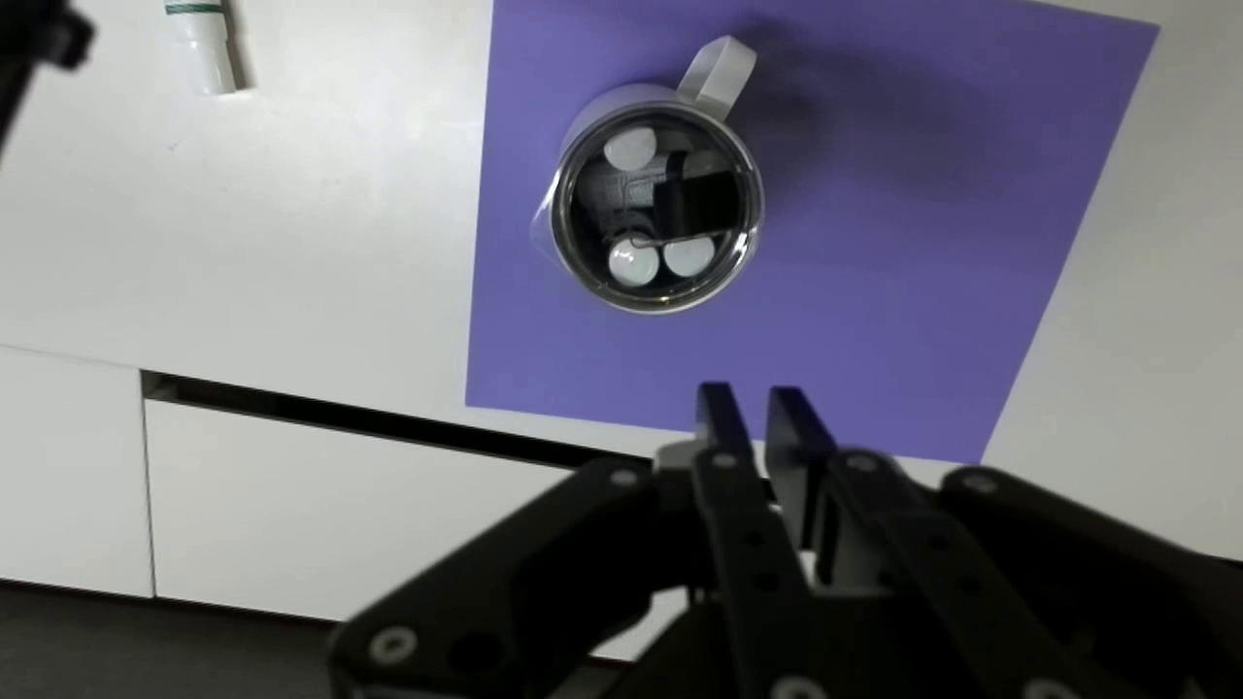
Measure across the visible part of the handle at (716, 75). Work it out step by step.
Physical size ≈ 2.9 cm
Edge pixels: (699, 106), (737, 41)
Apparent size = √((737 − 699)² + (106 − 41)²) = 75 px
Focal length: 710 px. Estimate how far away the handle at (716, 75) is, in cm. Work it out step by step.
Depth = focal length × physical size / apparent size = 710 × 2.9 / 75 = 27.5 cm
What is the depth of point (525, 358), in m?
0.416
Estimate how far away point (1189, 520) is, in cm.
48.9
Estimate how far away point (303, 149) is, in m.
0.363
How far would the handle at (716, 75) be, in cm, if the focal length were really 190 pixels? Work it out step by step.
Depth = focal length × physical size / apparent size = 190 × 2.9 / 75 = 7.3 cm
